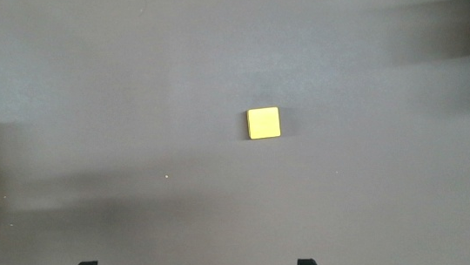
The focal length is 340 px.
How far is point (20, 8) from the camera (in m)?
0.600
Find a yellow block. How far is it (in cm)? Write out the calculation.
Pixel: (264, 120)
Opposite edges: (248, 124), (279, 121)
Size in the image = sqrt((279 - 248)^2 + (124 - 121)^2) = 31 px
True size ≈ 5.3 cm
Distance from the camera = focal length * true size / size in the image = 340 * 5.3 / 31 = 58.1 cm
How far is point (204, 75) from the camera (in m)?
0.603
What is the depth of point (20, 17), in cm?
60.1
